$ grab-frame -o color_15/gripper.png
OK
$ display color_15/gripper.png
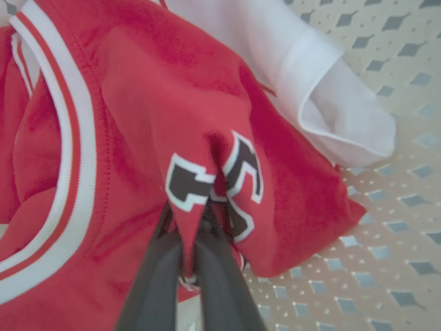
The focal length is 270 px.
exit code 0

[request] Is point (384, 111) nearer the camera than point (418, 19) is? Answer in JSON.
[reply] {"result": false}
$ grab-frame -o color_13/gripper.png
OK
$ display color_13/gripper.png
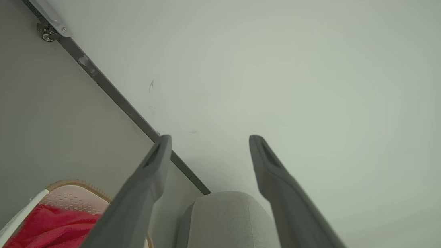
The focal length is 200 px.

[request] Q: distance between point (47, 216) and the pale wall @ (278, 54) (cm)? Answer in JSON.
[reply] {"result_cm": 79.6}
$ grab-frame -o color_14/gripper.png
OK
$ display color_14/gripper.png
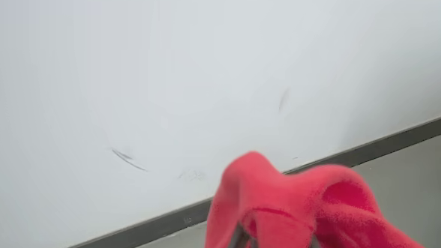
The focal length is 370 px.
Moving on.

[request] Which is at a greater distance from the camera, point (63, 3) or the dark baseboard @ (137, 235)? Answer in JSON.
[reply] {"result": "dark baseboard @ (137, 235)"}
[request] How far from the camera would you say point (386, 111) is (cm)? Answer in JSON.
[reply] {"result_cm": 73.5}
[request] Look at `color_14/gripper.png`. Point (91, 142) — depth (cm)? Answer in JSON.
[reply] {"result_cm": 59.5}
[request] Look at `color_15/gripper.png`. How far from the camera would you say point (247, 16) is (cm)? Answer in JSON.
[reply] {"result_cm": 12.4}
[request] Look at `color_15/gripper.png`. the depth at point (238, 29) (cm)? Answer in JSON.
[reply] {"result_cm": 13.1}
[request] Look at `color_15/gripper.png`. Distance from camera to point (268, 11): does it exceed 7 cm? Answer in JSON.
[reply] {"result": true}
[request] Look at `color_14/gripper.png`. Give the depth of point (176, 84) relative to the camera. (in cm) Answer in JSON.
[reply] {"result_cm": 59.2}
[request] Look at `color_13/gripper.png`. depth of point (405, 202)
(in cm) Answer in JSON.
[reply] {"result_cm": 118.5}
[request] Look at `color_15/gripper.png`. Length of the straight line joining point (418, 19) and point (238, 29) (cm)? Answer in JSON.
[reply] {"result_cm": 7.2}
